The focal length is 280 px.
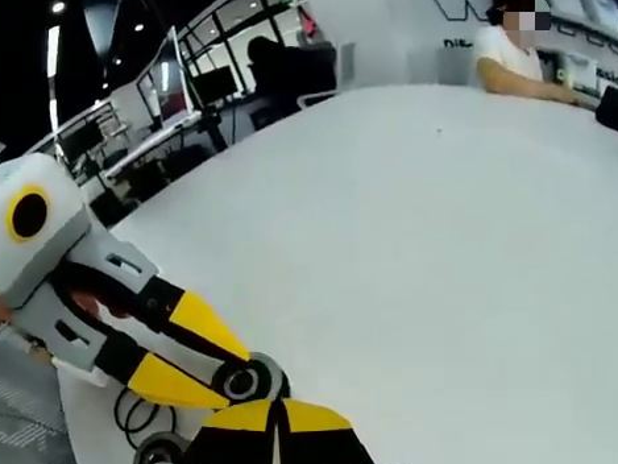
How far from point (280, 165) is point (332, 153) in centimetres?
8.5

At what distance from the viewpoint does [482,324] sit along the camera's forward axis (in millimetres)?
134

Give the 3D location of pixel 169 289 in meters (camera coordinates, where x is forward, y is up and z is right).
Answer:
(0.134, -0.030, -0.075)

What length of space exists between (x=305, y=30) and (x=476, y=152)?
2.546 meters

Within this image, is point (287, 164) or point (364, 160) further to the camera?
point (287, 164)

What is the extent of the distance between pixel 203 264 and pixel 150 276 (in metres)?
0.126

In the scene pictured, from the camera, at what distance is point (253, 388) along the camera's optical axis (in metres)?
0.119

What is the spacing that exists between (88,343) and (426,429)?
168 millimetres

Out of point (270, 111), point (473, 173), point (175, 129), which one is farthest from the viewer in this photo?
point (270, 111)

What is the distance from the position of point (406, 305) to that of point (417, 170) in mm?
196

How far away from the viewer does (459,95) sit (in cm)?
64.1

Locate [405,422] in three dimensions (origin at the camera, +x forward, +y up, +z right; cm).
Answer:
(10.4, -8.8, 4.9)

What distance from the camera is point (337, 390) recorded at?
0.128 metres

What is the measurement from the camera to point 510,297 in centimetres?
14.2

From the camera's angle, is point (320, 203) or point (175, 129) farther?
point (175, 129)

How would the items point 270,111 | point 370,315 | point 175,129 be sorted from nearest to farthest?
point 370,315
point 175,129
point 270,111

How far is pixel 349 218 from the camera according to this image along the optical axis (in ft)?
0.845

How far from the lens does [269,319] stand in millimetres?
181

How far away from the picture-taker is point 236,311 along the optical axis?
195mm

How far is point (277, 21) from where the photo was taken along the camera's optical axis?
2888mm

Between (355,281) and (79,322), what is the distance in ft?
0.566

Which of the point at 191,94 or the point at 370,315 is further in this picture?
the point at 191,94

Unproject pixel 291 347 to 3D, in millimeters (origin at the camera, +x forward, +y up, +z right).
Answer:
(158, -69, -9)
